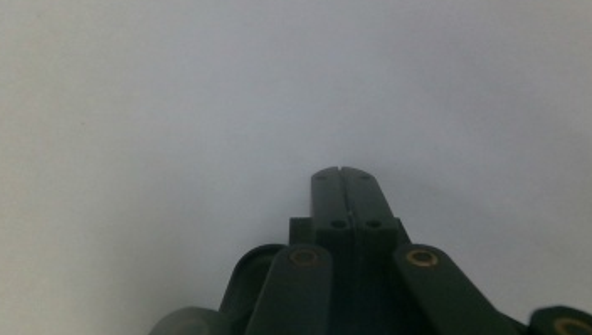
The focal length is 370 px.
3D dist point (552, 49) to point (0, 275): 19 cm.
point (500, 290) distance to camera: 10 cm.
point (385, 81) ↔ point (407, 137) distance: 2 cm.
